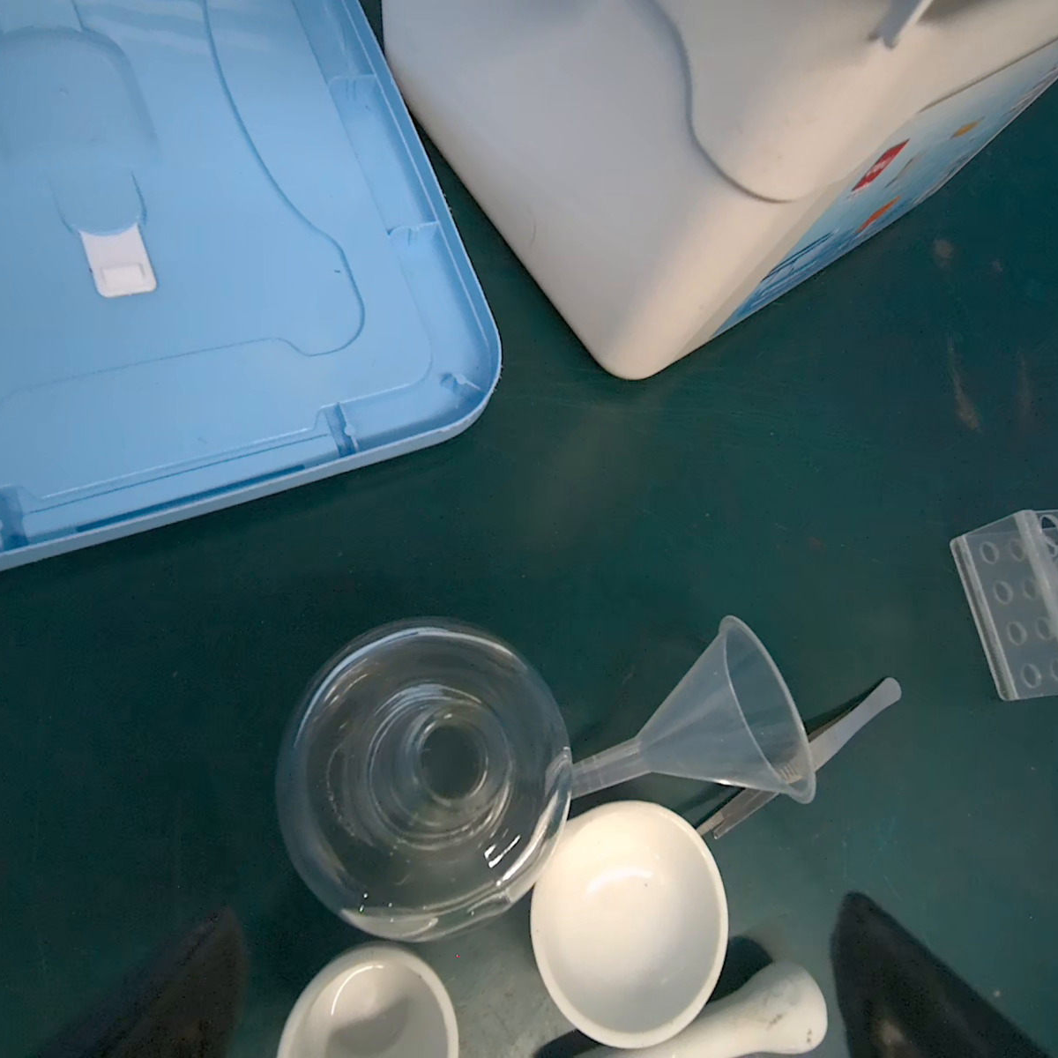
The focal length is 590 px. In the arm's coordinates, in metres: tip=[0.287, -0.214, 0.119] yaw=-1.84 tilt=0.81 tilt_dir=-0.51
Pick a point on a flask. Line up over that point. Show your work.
Flask: at (422, 778)
Where the gripper would land: (472, 866)
Offset right in the picture ≈ -0.013 m
Offset up in the picture ≈ 0.019 m
Picture right, in the arm's axes = (cos(yaw), sin(yaw)) = (cos(-1.84), sin(-1.84)) = (-0.266, -0.964)
Picture up, in the arm's axes = (-sin(yaw), cos(yaw)) = (0.964, -0.266)
Move = offset right × picture right + offset up × picture up = -0.013 × (-0.266, -0.964) + 0.019 × (0.964, -0.266) = (0.022, 0.007) m
Goal = tip + move = (0.287, -0.214) + (0.022, 0.007) = (0.309, -0.207) m
Length of the move = √(0.022² + 0.007²) = 0.023 m
Lined up before the move (within 0.02 m)? 0.023 ≥ 0.02, so no
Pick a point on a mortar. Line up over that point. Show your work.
Mortar: at (629, 915)
Where the gripper would land: (472, 866)
Offset right in the picture ≈ 0.058 m
Offset up in the picture ≈ -0.020 m
Picture right, in the arm's axes = (cos(yaw), sin(yaw)) = (cos(-1.84), sin(-1.84)) = (-0.266, -0.964)
Picture up, in the arm's axes = (-sin(yaw), cos(yaw)) = (0.964, -0.266)
Move = offset right × picture right + offset up × picture up = 0.058 × (-0.266, -0.964) + (-0.020) × (0.964, -0.266) = (-0.035, -0.051) m
Goal = tip + move = (0.287, -0.214) + (-0.035, -0.051) = (0.252, -0.265) m
Length of the move = √((-0.035)² + (-0.051)²) = 0.062 m
Lined up before the move (within 0.02 m)? 0.062 ≥ 0.02, so no
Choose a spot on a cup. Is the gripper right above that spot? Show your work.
Cup: at (371, 1008)
Where the gripper would land: (472, 866)
Offset right in the picture ≈ -0.021 m
Offset up in the picture ≈ -0.037 m
Picture right, in the arm's axes = (cos(yaw), sin(yaw)) = (cos(-1.84), sin(-1.84)) = (-0.266, -0.964)
Picture up, in the arm's axes = (-sin(yaw), cos(yaw)) = (0.964, -0.266)
Move = offset right × picture right + offset up × picture up = -0.021 × (-0.266, -0.964) + (-0.037) × (0.964, -0.266) = (-0.030, 0.030) m
Goal = tip + move = (0.287, -0.214) + (-0.030, 0.030) = (0.257, -0.184) m
Length of the move = √((-0.030)² + 0.030²) = 0.042 m
Lined up (within 0.02 m)? 0.042 ≥ 0.02, so no
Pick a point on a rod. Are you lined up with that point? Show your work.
Rod: at (843, 724)
Where the gripper would land: (472, 866)
Offset right in the picture ≈ 0.159 m
Offset up in the picture ≈ 0.038 m
Picture right, in the arm's axes = (cos(yaw), sin(yaw)) = (cos(-1.84), sin(-1.84)) = (-0.266, -0.964)
Picture up, in the arm's axes = (-sin(yaw), cos(yaw)) = (0.964, -0.266)
Move = offset right × picture right + offset up × picture up = 0.159 × (-0.266, -0.964) + 0.038 × (0.964, -0.266) = (-0.006, -0.163) m
Goal = tip + move = (0.287, -0.214) + (-0.006, -0.163) = (0.281, -0.377) m
Length of the move = √((-0.006)² + (-0.163)²) = 0.163 m
Lined up (within 0.02 m)? 0.163 ≥ 0.02, so no
